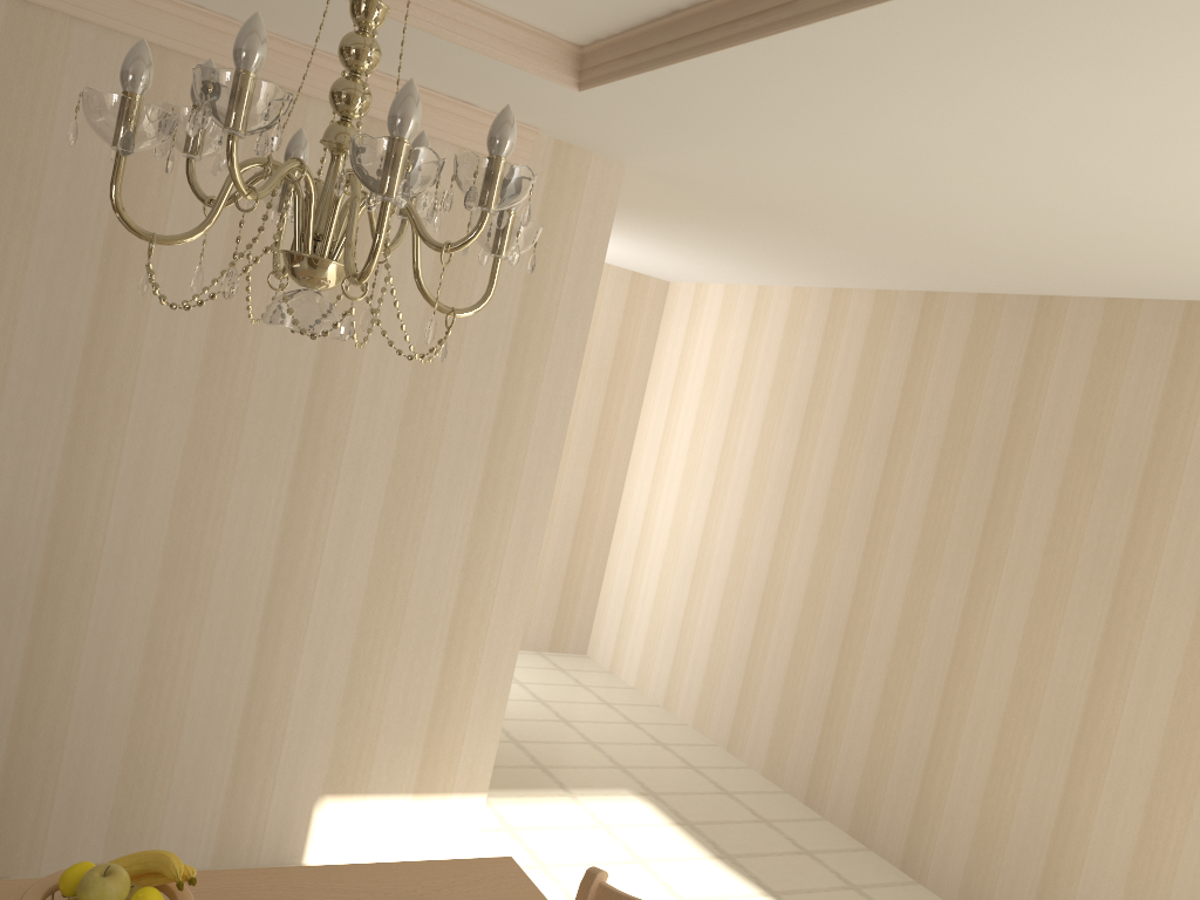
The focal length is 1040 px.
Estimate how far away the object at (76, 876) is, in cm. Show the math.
Endpoints: (86, 861), (63, 896)
True size ≈ 6.2 cm
Size in pixels = sqrt((86 - 63)^2 + (896 - 861)^2) = 42 px
Depth = focal length * true size / size in pixels = 1040 * 6.2 / 42 = 153.5 cm
